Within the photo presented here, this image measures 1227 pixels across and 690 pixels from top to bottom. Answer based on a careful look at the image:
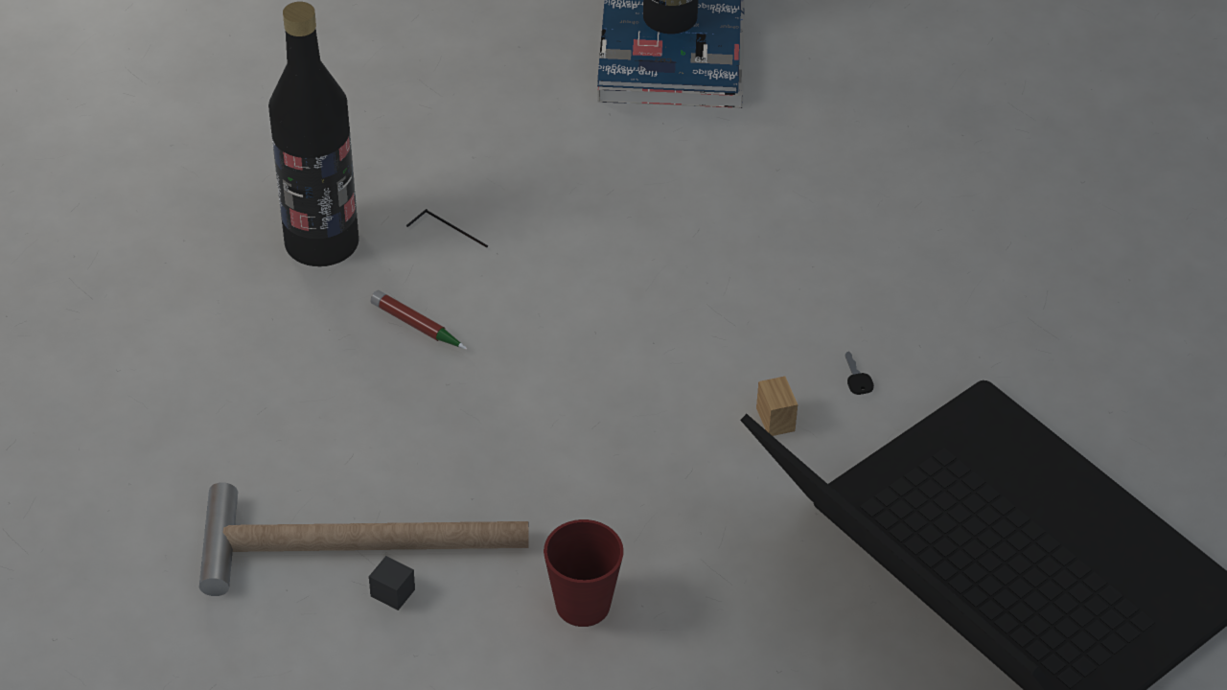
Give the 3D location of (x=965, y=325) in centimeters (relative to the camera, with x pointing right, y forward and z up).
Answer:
(35.0, 248.4, 2.0)

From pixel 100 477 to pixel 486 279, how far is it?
1.439 ft

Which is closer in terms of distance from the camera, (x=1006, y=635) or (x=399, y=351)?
(x=1006, y=635)

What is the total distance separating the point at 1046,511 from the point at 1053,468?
0.053 metres

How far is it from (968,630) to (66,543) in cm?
81.9

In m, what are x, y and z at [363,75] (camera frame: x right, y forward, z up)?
(-0.272, 2.722, 0.294)

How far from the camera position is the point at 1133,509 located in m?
2.314

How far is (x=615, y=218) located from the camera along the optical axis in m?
2.578

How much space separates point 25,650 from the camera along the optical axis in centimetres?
220.3

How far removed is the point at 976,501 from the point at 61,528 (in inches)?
33.16

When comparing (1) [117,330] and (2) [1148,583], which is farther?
(1) [117,330]

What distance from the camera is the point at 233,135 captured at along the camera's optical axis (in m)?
2.654

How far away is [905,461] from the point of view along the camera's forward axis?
7.705 feet

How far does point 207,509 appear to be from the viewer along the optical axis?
2.288 m

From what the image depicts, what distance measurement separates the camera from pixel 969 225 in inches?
101.54

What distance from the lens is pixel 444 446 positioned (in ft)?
7.770

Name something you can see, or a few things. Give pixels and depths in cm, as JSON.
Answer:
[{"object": "hammer", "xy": [333, 537], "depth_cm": 226.4}, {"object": "bottle", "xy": [312, 149], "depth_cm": 240.7}]
